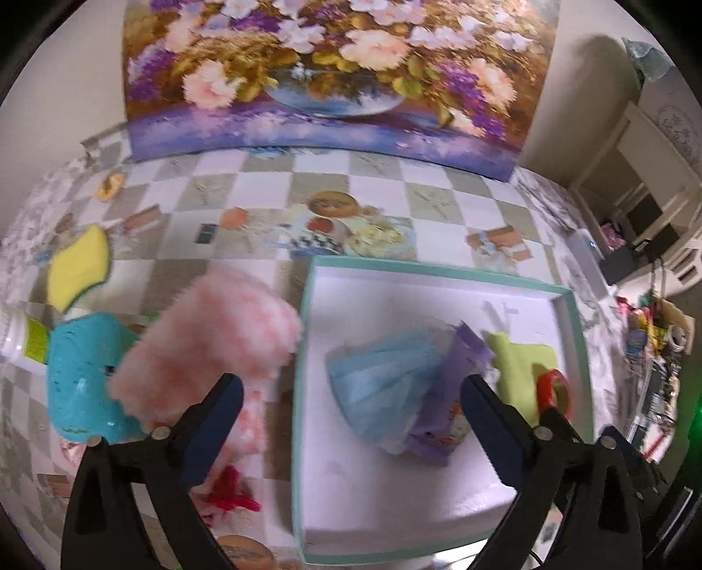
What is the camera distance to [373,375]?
18.0 cm

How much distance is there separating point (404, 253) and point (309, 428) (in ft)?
0.587

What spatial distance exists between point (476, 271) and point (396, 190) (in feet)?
0.448

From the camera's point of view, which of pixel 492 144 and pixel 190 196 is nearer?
pixel 190 196

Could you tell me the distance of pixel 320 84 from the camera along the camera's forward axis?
24.4 centimetres

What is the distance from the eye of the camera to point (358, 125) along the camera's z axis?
11.35 inches

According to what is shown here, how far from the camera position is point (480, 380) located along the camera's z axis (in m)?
0.100

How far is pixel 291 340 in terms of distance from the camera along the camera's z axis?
0.156 meters

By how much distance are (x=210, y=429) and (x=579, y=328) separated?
341 mm

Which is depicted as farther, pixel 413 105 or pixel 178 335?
pixel 413 105

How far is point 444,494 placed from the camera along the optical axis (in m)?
0.167

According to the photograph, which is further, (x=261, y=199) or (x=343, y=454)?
(x=261, y=199)

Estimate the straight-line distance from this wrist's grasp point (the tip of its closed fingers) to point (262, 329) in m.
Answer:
0.049

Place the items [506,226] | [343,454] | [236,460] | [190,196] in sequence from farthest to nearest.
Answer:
1. [506,226]
2. [190,196]
3. [343,454]
4. [236,460]

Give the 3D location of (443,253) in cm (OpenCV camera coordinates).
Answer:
(9.6, -4.9, 26.2)

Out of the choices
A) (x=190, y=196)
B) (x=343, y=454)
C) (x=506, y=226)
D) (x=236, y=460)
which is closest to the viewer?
(x=236, y=460)

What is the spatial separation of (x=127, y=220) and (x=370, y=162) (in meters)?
0.319

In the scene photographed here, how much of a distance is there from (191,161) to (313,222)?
0.214 metres

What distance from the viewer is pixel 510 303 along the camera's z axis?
0.814ft

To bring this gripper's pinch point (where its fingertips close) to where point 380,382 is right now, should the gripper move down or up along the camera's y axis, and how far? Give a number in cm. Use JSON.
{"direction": "down", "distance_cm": 2.1}

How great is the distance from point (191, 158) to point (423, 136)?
1.044ft

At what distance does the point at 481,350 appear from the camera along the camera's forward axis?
0.188 metres

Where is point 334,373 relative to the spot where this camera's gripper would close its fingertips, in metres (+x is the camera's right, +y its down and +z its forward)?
(-0.011, 0.018, 0.059)

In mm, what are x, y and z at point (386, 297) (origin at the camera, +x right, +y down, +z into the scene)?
(31, -3, 231)

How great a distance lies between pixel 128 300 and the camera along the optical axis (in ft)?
0.656

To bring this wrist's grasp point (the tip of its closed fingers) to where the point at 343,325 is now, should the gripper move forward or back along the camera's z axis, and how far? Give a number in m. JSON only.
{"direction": "forward", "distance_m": 0.086}

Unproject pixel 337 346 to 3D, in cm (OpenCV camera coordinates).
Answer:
(-1.0, 3.5, 20.9)
